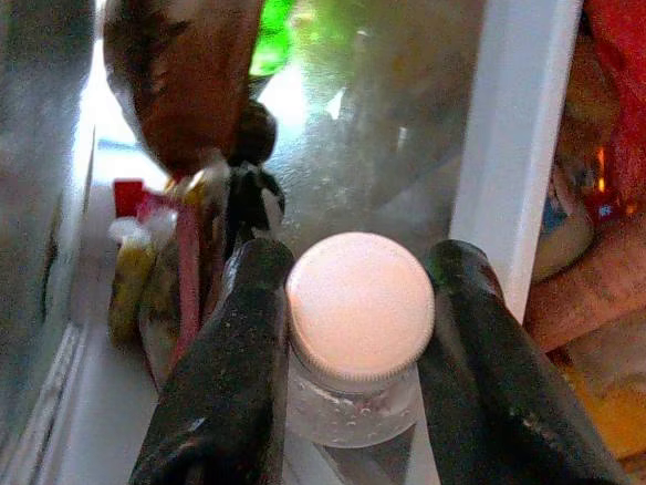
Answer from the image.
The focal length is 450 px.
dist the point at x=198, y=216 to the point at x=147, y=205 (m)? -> Roughly 0.060m in a straight line.
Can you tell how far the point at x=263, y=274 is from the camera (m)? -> Somewhere near 0.083m.
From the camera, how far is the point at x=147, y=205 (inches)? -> 17.3in or so.
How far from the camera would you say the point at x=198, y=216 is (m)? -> Its depth is about 0.418m.
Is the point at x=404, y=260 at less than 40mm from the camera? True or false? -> False.
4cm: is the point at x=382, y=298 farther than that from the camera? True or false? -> True.
